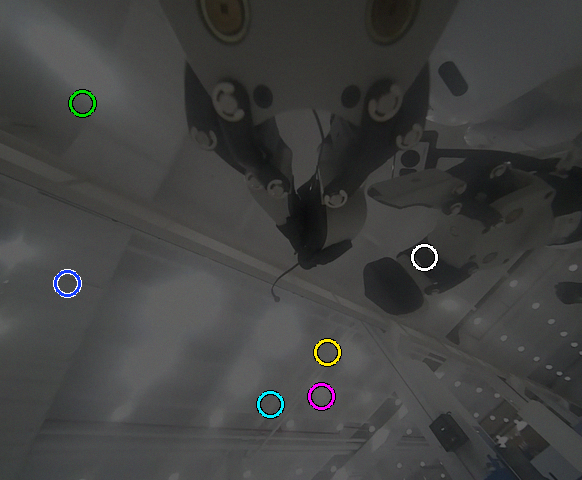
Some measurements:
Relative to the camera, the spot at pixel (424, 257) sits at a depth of 0.18 m.
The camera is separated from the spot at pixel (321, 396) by 5.07 m.
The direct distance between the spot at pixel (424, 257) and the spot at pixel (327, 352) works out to 5.56 m.
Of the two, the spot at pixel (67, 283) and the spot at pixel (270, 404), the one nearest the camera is the spot at pixel (67, 283).
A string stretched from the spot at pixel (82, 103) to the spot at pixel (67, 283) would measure 3.52 m.
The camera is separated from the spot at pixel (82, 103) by 4.01 m.
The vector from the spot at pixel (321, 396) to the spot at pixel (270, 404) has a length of 1.26 m.
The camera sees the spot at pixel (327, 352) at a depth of 5.00 m.
